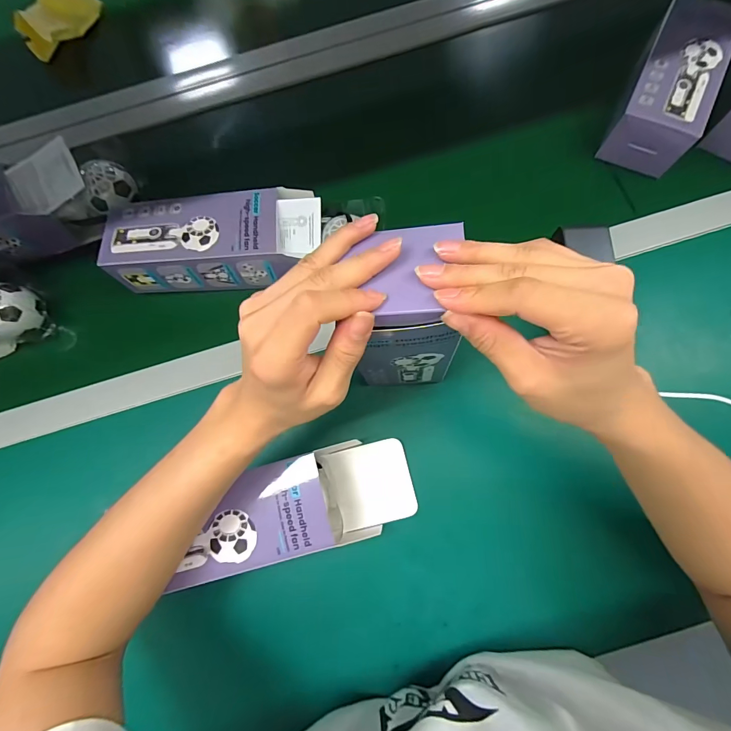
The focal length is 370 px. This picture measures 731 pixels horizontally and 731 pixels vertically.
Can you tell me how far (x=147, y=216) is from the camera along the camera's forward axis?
1.313 feet

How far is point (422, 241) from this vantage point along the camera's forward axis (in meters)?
0.219

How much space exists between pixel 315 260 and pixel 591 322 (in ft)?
0.483

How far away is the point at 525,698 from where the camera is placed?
0.812ft

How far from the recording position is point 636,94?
0.389m

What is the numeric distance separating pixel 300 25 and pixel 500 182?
106.1cm

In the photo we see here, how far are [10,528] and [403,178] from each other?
2.800 ft

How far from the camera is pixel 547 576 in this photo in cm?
36.4

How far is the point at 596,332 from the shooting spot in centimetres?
16.3

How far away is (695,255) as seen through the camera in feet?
1.373

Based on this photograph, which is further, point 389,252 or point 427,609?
point 427,609

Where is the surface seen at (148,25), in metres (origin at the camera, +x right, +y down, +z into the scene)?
(-0.671, -1.058, 1.112)

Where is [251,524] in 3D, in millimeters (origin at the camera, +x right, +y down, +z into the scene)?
(-96, 134, 317)

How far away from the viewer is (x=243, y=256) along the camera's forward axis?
0.388m

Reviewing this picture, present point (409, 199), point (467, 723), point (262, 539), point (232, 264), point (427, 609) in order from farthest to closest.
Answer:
point (409, 199), point (232, 264), point (427, 609), point (262, 539), point (467, 723)

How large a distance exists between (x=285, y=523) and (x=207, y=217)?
32.3cm

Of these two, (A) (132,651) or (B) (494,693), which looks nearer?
(B) (494,693)

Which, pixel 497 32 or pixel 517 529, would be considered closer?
pixel 517 529

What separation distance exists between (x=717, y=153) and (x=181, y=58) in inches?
63.73

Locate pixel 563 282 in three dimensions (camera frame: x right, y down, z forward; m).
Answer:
(0.093, -0.040, 0.171)

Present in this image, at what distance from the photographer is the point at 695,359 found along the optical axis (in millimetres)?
379

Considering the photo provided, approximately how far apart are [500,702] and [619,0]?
1782 mm

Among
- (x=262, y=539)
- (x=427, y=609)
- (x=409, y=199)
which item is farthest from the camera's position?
(x=409, y=199)
